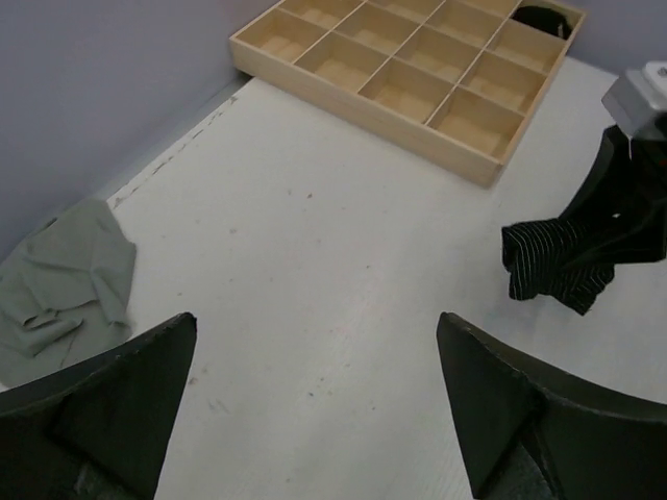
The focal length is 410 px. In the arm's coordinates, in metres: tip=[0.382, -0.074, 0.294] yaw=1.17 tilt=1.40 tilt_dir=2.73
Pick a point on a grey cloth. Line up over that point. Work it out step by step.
Grey cloth: pixel (66, 278)
Spot straight below the gripper: (315, 433)
Offset right in the picture ≈ -0.277 m
Offset up in the picture ≈ 0.153 m
Picture right, in the arm's axes = (cos(yaw), sin(yaw)) = (cos(1.17), sin(1.17)) = (0.390, 0.921)
Picture up, in the arm's axes = (-sin(yaw), cos(yaw)) = (-0.921, 0.390)
Move = offset right × picture right + offset up × picture up = -0.277 × (0.390, 0.921) + 0.153 × (-0.921, 0.390) = (-0.249, -0.195) m
Target = tip + move = (0.382, -0.074) + (-0.249, -0.195) = (0.133, -0.269) m
Distance to move = √((-0.249)² + (-0.195)²) = 0.316 m
Lined up already (within 0.02 m)? 0.316 ≥ 0.02, so no
